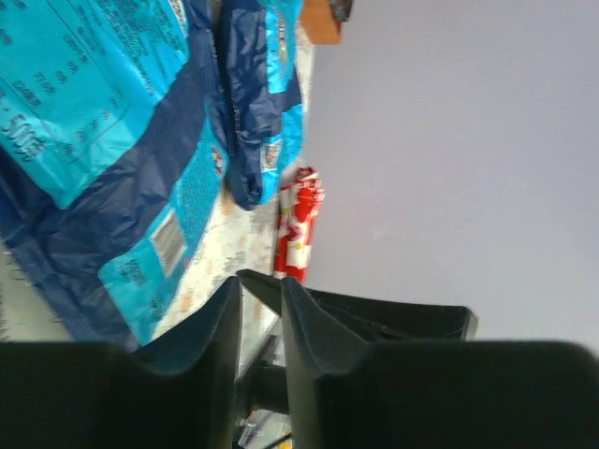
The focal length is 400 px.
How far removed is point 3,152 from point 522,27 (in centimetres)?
82.5

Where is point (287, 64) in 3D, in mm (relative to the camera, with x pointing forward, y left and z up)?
(344, 11, 137)

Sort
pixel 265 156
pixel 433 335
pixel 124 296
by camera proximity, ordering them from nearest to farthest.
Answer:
pixel 124 296, pixel 433 335, pixel 265 156

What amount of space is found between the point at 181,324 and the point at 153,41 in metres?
0.137

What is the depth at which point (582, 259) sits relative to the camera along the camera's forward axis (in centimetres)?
76.0

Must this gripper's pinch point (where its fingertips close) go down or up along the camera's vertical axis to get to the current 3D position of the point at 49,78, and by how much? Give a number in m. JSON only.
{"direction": "up", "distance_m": 0.066}

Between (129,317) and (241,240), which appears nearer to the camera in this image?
(129,317)

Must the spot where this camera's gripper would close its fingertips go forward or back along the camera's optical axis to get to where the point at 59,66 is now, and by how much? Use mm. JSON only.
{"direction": "back", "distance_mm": 26}

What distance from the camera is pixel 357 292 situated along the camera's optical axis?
0.847 metres

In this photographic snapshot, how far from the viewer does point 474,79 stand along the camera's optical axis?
0.742m

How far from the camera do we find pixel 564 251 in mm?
762

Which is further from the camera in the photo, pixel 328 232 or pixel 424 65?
pixel 328 232

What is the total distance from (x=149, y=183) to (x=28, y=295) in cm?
7.0

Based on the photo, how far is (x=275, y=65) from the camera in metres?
0.320

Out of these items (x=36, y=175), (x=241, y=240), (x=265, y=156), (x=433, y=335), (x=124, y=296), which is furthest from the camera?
(x=241, y=240)

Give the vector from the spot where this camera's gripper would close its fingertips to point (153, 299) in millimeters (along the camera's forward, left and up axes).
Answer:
(43, 58, -17)

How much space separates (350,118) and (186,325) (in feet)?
2.433

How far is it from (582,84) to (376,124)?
0.341 metres

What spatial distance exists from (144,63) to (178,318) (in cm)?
12.0

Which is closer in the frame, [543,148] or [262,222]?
[262,222]

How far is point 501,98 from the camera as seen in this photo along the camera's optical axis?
2.426ft

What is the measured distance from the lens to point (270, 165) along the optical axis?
14.51 inches

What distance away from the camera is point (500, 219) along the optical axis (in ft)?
2.537

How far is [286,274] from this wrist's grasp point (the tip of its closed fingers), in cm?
46.0

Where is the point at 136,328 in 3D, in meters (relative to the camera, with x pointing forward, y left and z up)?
(0.186, 0.078, -0.050)

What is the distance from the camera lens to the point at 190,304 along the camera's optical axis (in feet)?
0.355

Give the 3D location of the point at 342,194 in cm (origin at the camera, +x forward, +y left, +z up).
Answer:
(81.7, -8.3, 6.1)
